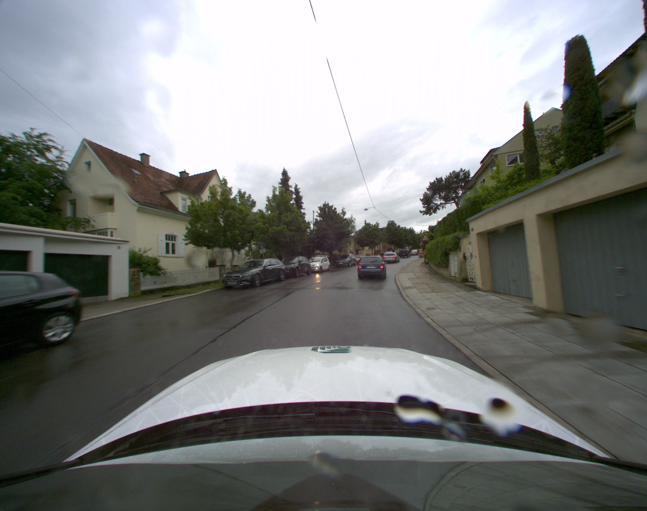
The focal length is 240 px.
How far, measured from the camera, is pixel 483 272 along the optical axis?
832 centimetres

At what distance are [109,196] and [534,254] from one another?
2538cm

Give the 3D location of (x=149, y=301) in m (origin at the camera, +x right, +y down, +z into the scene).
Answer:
(-7.54, 1.96, 10.22)

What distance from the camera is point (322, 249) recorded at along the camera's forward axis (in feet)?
117

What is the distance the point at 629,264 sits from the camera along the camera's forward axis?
12.9 ft

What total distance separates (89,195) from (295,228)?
49.7ft

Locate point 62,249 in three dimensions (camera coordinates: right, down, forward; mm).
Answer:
(-11128, -174, 10142)

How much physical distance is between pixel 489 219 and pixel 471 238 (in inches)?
59.2

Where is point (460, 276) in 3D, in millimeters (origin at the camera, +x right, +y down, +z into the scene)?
(5666, 948, 10337)

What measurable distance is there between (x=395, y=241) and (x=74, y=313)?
240ft

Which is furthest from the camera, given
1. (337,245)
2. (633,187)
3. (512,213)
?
(337,245)

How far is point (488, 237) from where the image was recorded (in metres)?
8.30

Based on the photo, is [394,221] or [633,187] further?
[394,221]

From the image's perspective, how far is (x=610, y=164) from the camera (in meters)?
3.79

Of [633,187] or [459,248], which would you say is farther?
[459,248]

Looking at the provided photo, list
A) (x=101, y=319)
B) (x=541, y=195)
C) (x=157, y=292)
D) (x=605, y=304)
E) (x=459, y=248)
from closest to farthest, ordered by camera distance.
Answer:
(x=605, y=304) → (x=541, y=195) → (x=101, y=319) → (x=459, y=248) → (x=157, y=292)

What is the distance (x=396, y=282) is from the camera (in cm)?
1208

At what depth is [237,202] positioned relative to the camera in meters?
15.4

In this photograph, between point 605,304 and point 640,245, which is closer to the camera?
point 640,245

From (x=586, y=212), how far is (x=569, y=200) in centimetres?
43

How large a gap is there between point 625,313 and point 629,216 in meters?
1.59

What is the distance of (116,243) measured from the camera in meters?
12.1

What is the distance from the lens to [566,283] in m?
5.15
